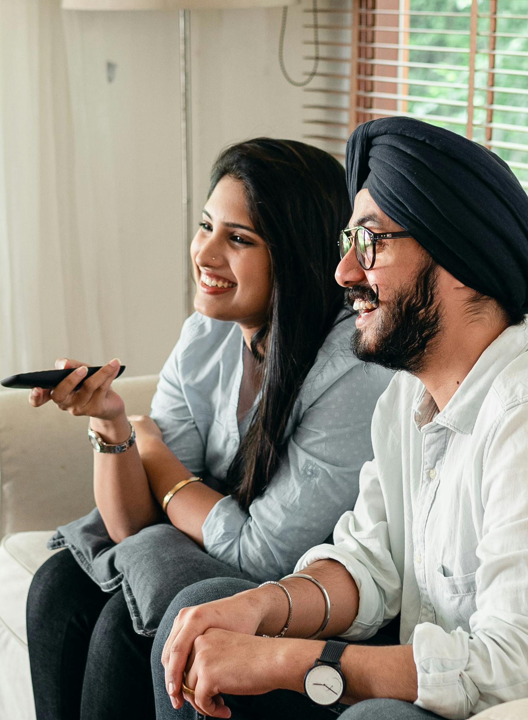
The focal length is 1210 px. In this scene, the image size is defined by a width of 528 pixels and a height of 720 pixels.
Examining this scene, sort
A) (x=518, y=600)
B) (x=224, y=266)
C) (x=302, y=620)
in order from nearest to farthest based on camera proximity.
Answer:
(x=518, y=600) → (x=302, y=620) → (x=224, y=266)

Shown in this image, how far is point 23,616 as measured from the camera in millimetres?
2009

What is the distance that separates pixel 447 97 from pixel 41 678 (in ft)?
5.36

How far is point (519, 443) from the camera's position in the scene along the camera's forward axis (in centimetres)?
128

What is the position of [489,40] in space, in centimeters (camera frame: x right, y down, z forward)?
(48, -68, 255)

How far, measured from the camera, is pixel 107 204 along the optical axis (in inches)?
118

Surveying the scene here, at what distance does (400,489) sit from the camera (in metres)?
1.56

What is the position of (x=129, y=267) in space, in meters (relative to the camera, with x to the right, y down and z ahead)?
(-0.34, -0.23, 3.07)

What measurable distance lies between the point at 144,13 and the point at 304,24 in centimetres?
43

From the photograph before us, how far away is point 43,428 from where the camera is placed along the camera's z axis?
2.16 m

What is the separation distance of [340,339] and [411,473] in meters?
0.37

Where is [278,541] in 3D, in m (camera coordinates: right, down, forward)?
(0.02, 0.26, 1.75)

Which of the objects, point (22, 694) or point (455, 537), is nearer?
point (455, 537)

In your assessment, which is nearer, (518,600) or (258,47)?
(518,600)

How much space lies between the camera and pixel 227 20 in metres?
3.09

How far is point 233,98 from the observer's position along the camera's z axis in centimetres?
315

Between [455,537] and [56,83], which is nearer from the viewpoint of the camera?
[455,537]

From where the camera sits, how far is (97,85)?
9.63 ft

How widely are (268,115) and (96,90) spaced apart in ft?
1.60

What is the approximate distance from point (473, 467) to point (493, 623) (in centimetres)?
19

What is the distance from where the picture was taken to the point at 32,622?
1.86 metres

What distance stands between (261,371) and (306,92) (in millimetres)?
1442

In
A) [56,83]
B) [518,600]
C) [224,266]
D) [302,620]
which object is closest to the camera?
[518,600]
